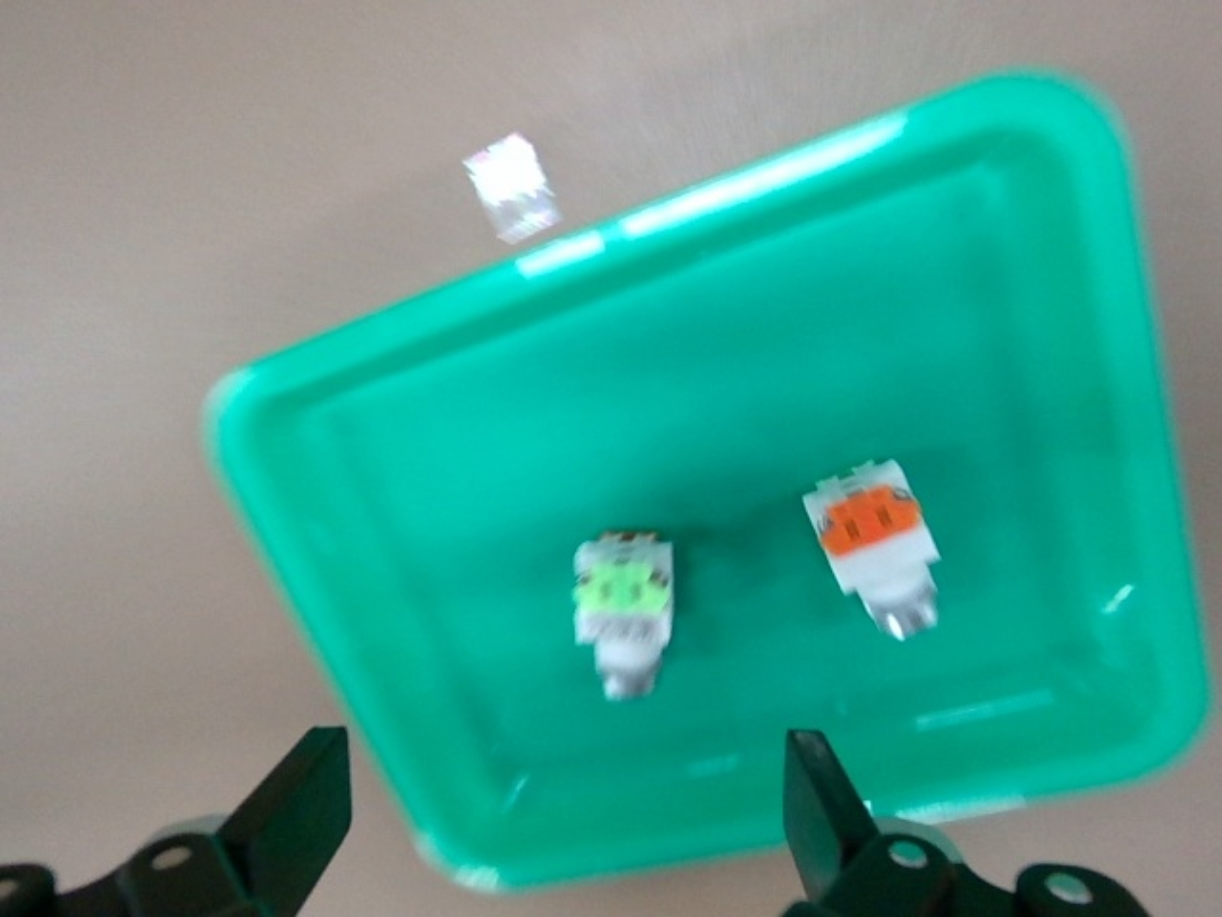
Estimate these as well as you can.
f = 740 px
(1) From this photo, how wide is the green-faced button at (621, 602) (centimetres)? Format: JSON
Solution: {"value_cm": 3.8}
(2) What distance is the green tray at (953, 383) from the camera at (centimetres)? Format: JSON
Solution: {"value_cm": 27.4}
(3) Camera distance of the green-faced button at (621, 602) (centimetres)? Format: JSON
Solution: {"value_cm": 28.2}
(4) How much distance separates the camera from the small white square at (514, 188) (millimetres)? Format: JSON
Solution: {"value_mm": 271}
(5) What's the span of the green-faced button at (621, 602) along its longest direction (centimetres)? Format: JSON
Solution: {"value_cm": 6.7}
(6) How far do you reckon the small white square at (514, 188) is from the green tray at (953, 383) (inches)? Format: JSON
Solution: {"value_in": 7.0}
